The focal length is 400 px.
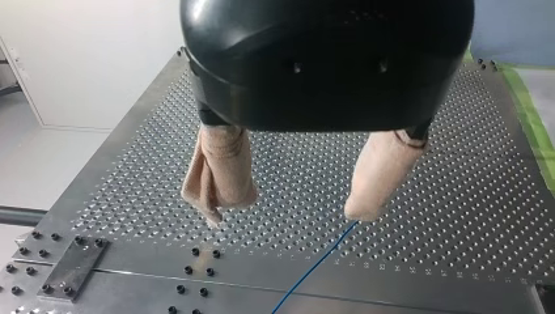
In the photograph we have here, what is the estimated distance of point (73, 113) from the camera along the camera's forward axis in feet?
6.147

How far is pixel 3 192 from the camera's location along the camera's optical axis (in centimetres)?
163.6

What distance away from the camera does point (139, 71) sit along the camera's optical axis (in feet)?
5.431

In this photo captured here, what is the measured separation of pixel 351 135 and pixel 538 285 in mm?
389

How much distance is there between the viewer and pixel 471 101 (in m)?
0.874

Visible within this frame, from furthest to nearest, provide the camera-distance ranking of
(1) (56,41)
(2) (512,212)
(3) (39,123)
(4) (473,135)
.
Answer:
(3) (39,123), (1) (56,41), (4) (473,135), (2) (512,212)

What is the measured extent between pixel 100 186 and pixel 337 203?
40.3 centimetres

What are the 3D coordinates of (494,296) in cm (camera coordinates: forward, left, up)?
(51.2, -27.2, -16.3)

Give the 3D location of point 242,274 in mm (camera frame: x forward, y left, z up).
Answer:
(543, 53, -143)

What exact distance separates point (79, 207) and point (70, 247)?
90 mm

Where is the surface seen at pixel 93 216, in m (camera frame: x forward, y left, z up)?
(0.630, 0.297, -0.075)

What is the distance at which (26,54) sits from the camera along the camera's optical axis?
5.531ft

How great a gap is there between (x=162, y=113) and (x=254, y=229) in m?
0.393

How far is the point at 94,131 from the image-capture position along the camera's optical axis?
1.938 meters

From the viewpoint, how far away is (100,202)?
655mm

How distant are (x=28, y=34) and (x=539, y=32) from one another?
182.8 cm

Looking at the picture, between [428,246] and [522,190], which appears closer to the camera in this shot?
[428,246]

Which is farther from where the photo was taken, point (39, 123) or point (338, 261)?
point (39, 123)

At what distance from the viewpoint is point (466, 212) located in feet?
2.049

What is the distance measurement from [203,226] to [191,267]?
0.245 ft

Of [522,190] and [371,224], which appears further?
[522,190]

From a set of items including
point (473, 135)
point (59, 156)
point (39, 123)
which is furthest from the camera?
point (39, 123)

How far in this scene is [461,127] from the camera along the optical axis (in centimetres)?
79.8
